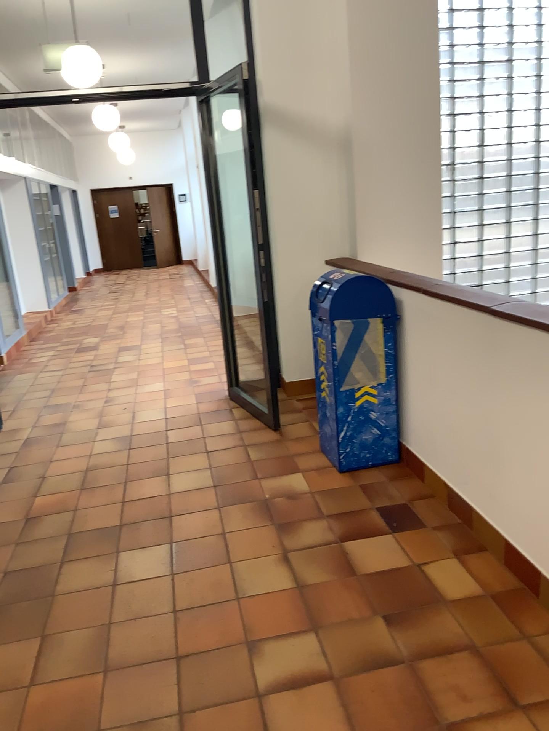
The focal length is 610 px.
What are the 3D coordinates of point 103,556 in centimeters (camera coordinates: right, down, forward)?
(-77, 90, 275)

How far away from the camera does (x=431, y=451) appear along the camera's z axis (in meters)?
3.18

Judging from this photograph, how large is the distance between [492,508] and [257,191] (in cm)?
229

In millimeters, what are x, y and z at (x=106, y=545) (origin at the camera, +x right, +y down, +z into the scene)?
(-782, 879, 2842)

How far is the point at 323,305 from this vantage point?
129 inches

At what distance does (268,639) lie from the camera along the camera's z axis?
7.04ft

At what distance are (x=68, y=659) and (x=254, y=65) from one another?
363 cm

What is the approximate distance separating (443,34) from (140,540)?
3.77 m

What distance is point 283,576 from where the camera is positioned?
251 cm

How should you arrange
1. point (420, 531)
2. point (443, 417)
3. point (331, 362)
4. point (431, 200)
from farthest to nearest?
point (431, 200)
point (331, 362)
point (443, 417)
point (420, 531)

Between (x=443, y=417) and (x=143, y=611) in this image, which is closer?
(x=143, y=611)

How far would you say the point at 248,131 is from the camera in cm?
367

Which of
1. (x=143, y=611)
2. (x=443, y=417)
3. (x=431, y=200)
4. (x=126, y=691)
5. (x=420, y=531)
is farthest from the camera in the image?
(x=431, y=200)

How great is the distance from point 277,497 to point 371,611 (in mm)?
1016

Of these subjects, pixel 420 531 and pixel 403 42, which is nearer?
pixel 420 531

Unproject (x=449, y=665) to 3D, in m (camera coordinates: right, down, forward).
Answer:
(0.57, 0.99, 1.96)

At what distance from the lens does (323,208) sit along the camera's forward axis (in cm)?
450

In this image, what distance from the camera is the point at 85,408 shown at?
4840 mm

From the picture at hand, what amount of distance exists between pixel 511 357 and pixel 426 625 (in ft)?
3.39

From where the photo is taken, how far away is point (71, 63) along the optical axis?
429cm

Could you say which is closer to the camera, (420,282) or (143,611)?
(143,611)

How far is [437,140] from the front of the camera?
431 cm

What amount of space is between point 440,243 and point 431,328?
167cm
